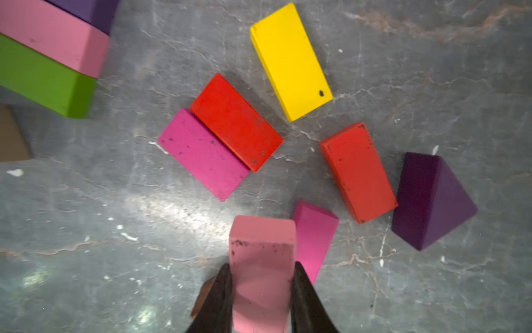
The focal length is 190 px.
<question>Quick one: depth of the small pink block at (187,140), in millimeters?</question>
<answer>125</answer>
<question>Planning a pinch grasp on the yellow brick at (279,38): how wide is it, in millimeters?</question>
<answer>32</answer>
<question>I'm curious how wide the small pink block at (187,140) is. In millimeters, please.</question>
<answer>29</answer>
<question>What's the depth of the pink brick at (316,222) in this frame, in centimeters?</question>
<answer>13.2</answer>
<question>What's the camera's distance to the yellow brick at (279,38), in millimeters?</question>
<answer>116</answer>
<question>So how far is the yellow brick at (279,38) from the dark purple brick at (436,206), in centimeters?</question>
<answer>13.7</answer>
